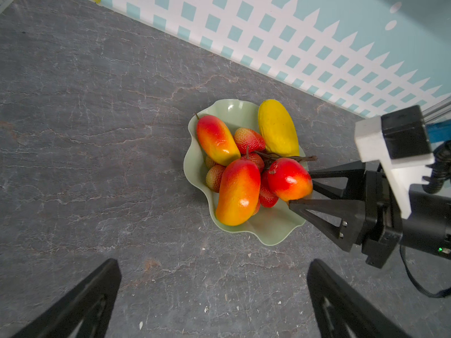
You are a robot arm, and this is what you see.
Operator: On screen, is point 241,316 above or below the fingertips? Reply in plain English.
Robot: Point 241,316 appears below the fingertips in the photo.
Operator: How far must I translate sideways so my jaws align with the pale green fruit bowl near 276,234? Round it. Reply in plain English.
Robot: Lining my fingers up with the pale green fruit bowl near 276,234 takes a sideways move of 4 inches to the right.
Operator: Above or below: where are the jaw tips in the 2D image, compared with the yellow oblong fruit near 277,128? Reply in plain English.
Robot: In the 2D image, the jaw tips are below the yellow oblong fruit near 277,128.
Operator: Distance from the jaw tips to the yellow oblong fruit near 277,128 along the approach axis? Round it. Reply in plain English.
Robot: To be level with the yellow oblong fruit near 277,128, the gripper must still advance 9 inches.
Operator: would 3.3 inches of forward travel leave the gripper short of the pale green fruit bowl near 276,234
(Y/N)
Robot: Y
